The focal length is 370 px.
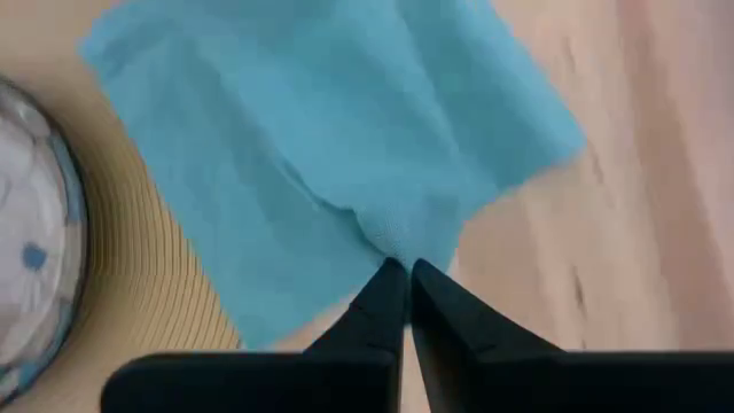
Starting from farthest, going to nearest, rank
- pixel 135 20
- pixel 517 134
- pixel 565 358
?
1. pixel 135 20
2. pixel 517 134
3. pixel 565 358

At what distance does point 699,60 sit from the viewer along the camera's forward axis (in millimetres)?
200

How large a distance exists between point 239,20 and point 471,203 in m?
0.17

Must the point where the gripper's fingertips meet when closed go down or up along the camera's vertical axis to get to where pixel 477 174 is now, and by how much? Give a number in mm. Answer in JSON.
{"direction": "up", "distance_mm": 37}

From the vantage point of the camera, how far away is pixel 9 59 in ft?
0.80

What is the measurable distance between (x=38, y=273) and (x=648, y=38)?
0.38 meters

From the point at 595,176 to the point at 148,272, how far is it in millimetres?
265

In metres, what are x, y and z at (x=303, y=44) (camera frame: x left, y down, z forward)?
(0.038, -0.095, 0.214)

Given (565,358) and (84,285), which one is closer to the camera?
(565,358)

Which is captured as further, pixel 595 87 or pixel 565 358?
pixel 595 87

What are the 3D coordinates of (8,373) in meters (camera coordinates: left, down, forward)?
(0.207, 0.094, 0.212)

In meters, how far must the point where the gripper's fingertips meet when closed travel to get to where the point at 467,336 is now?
0.05

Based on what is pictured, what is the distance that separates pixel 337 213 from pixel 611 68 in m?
0.17

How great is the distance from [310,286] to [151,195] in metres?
0.11

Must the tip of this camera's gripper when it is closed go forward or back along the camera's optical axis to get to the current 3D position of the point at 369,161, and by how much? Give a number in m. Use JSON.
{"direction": "forward", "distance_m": 0.098}

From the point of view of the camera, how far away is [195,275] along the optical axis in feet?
0.73

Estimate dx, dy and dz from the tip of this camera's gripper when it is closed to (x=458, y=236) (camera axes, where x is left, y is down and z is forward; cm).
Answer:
(-3.9, -0.3, 9.9)

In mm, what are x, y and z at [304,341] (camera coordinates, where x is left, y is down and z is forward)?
(38, 76, 214)

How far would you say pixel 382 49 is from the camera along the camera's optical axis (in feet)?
0.67

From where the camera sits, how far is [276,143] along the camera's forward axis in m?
0.21

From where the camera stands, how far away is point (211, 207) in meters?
0.22

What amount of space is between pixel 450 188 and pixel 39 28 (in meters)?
0.28

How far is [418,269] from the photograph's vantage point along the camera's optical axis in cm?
9.6

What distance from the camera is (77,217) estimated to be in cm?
21.1

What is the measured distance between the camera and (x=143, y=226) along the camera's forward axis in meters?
0.23

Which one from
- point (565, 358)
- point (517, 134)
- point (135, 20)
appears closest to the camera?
point (565, 358)

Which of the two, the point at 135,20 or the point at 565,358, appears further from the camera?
the point at 135,20
